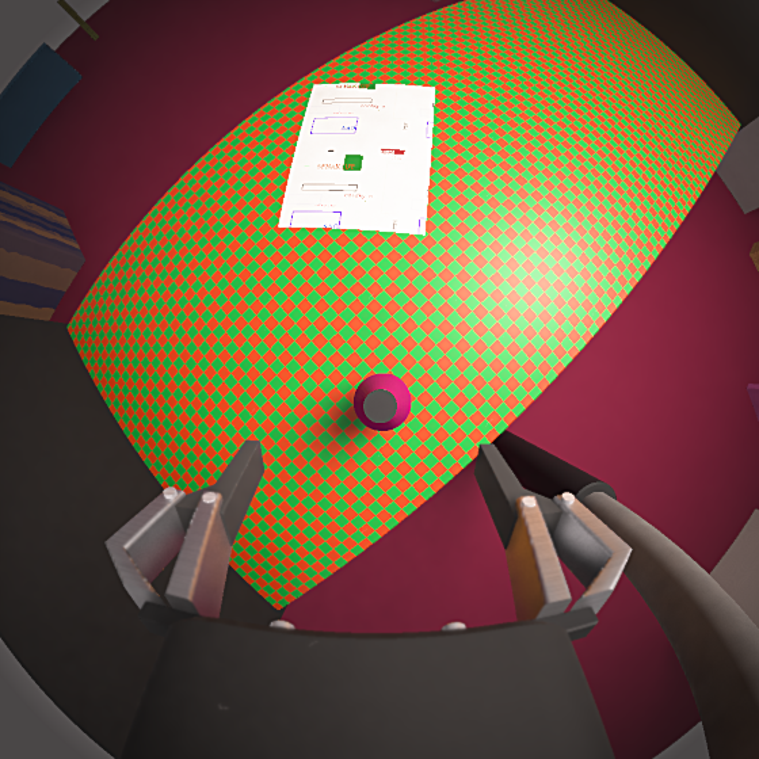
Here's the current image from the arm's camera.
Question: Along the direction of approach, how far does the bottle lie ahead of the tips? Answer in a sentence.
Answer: The remaining forward travel before the fingers are even with the bottle is 16.5 cm.

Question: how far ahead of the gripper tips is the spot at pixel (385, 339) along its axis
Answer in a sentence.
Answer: The fingertips would draw even with the spot at pixel (385, 339) after a forward move of 32.5 cm.

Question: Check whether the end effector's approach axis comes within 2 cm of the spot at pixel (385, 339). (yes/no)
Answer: no

